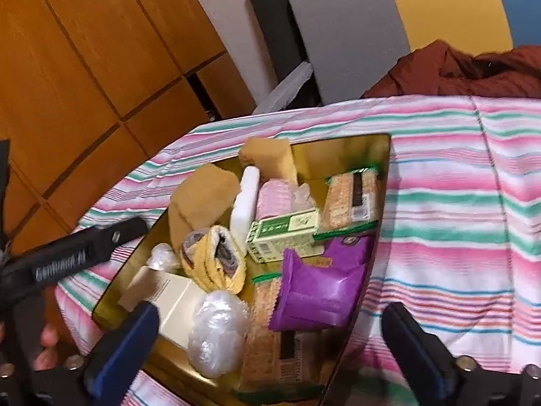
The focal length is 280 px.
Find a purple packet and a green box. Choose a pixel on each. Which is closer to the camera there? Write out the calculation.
Purple packet: at (321, 291), depth: about 16.5 cm
Green box: at (284, 232), depth: about 24.6 cm
Comparison: 16.5 < 24.6
Closer: purple packet
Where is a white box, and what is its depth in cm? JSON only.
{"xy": [177, 300], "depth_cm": 19.9}
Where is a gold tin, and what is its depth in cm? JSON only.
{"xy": [379, 151], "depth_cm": 26.9}
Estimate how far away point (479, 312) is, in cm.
14.1
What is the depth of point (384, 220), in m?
0.183
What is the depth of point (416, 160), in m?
0.276
